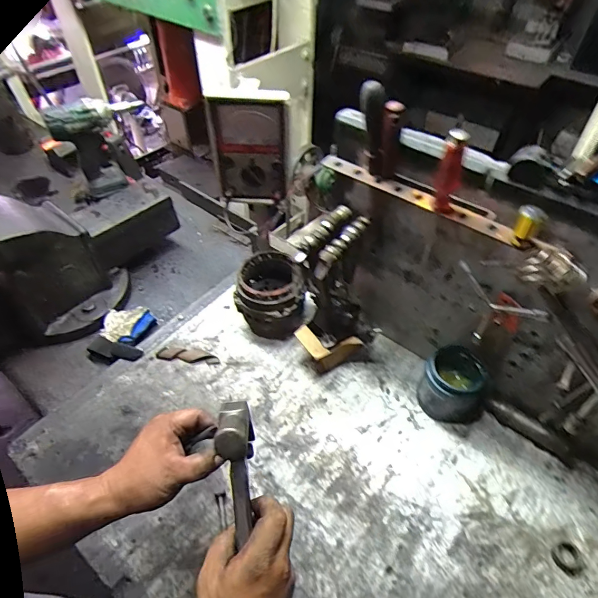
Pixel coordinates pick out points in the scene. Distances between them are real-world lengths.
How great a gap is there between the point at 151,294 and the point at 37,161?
623 millimetres

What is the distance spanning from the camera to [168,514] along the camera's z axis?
602 mm

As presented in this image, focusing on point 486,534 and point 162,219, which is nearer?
point 486,534

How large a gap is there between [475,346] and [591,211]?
280mm

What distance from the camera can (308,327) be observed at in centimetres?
74.4

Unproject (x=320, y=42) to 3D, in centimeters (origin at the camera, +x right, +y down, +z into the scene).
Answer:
(12.8, -153.5, 249.8)

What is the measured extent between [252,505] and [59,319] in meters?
0.601

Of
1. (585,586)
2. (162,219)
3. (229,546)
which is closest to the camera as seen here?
(229,546)

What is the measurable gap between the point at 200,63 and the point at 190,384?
0.767m

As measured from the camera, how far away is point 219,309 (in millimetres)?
855

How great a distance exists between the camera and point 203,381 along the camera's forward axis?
750 mm

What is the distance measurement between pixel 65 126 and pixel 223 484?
0.726m

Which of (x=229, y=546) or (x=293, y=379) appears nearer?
(x=229, y=546)

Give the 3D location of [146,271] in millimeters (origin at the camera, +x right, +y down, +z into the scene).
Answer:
(-347, -63, 952)

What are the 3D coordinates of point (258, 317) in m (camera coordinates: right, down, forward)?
(-0.074, 0.034, 0.754)

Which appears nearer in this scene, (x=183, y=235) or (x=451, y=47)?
(x=183, y=235)

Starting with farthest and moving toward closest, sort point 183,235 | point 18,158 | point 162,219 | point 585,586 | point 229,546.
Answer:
1. point 18,158
2. point 183,235
3. point 162,219
4. point 585,586
5. point 229,546

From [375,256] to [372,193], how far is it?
0.420ft

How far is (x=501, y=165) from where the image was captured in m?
0.485

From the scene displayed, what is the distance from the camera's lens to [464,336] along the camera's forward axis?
665 mm

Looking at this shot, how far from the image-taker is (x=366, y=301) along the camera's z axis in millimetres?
821

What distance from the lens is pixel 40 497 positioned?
1.382 ft

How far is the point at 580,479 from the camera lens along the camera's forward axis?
63.2 cm
